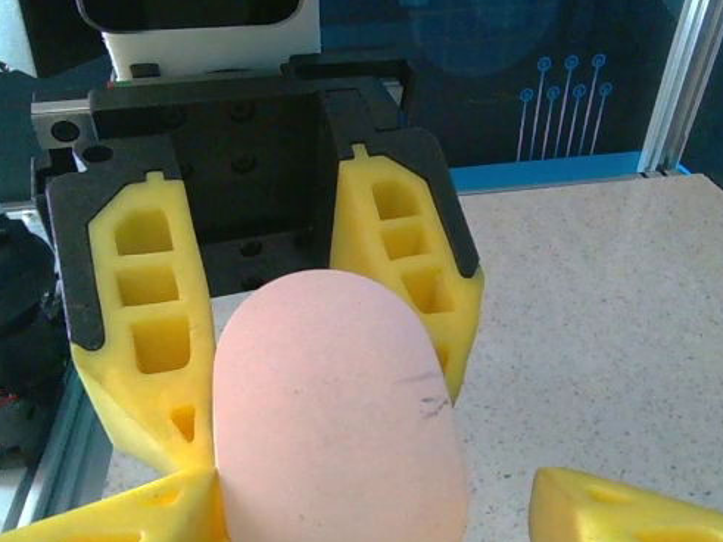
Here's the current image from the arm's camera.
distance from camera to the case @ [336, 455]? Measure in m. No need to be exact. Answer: 0.09 m.
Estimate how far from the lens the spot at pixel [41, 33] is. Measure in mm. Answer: 192 mm.
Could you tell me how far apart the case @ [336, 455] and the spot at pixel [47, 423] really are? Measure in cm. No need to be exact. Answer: 46 cm.
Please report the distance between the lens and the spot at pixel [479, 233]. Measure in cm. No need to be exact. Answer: 67 cm.
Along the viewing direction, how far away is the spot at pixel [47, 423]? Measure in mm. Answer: 467 mm.
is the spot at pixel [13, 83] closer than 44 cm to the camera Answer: No.
